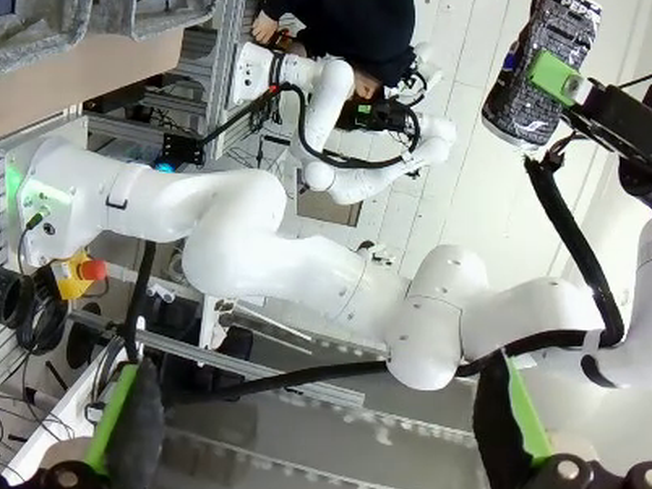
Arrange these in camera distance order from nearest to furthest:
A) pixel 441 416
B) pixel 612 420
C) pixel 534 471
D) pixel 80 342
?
1. pixel 534 471
2. pixel 612 420
3. pixel 80 342
4. pixel 441 416

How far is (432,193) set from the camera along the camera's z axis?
3726 mm

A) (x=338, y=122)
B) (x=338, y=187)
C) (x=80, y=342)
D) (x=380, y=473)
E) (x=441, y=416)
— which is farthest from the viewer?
(x=441, y=416)

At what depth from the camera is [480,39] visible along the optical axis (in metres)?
3.31

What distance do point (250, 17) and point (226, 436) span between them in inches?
90.93

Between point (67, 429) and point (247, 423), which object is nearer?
point (67, 429)

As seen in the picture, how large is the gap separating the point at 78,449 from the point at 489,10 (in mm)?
3596

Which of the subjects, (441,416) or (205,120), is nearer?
(205,120)

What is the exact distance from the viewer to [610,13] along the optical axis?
3090mm

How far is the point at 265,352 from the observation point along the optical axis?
12.513 feet

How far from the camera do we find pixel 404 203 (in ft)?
12.42

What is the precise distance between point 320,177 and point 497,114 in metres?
1.54

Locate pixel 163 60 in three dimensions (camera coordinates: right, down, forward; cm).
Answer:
(-26.5, -30.2, 90.7)

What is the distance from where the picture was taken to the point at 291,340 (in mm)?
3971

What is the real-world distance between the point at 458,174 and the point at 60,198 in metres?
3.10

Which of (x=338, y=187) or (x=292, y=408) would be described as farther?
(x=292, y=408)

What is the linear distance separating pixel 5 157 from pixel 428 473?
315.8 cm

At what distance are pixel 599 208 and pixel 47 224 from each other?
3230 mm

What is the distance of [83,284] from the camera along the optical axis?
0.98 m

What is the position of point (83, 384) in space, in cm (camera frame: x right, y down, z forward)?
(-46.0, 27.3, 103.9)

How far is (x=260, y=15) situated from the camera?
78.57 inches

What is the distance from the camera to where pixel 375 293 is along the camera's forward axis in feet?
2.67

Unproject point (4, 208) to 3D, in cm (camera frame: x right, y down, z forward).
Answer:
(-48.6, -5.2, 79.6)
